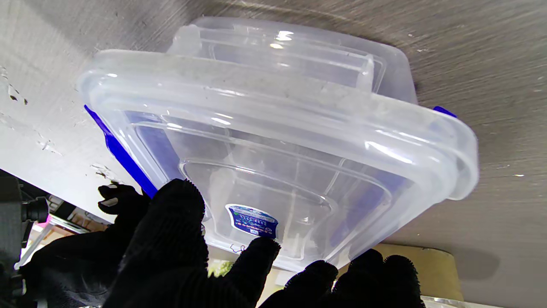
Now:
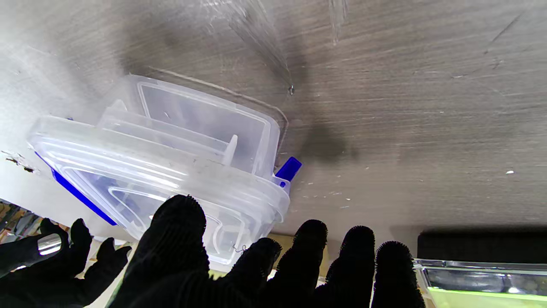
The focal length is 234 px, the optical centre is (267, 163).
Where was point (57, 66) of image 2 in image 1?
[128, 36]
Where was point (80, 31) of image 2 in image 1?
out of view
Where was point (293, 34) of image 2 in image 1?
out of view
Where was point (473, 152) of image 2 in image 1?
out of view
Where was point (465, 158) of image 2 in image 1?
out of view
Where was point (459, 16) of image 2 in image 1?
out of view
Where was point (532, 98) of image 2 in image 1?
out of view
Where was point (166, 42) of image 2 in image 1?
out of view
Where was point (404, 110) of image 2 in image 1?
out of view
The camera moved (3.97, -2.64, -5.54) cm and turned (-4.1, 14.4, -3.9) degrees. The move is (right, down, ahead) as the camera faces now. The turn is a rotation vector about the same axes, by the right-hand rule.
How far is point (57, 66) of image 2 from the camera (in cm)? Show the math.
Match in image 1: (128, 36)
Lens distortion: small
Corrected for the turn = (128, 36) rotated by (4.1, -14.4, 3.9) degrees = (34, -32)
Shift in y = -32 - 66 = -98 px
Pixels from centre = -32 - 163 = -195 px
Depth = (focal length × move down - pixels from centre × move ahead) / shift = (234 × (-2.64) - (-195) × (-5.54)) / (-98) = (-617.76 - 1080.3) / (-98) = -1698.06 / (-98) = 17.3 cm
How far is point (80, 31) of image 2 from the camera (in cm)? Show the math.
Match in image 1: out of view, so can't triangulate
Depth by eye ≈ 14.3 cm
